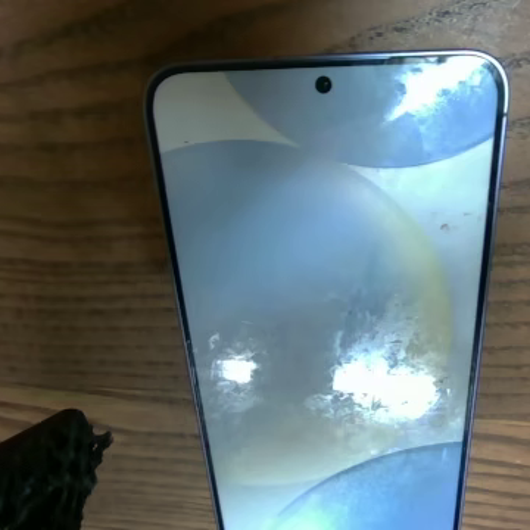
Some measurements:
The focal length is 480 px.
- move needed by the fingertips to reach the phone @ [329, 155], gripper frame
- Right by 0.2 cm, up by 4.9 cm and forward by 3.1 cm.
